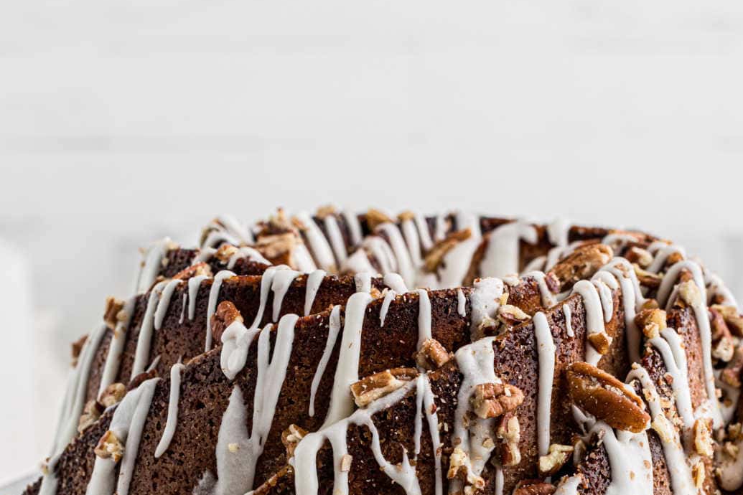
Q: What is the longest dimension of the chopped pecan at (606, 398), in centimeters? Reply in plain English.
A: The object referred to as the chopped pecan at (606, 398) is roughly 2.6 centimeters long.
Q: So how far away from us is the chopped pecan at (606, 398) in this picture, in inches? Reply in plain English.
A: From the lens, the chopped pecan at (606, 398) is about 21.9 inches away.
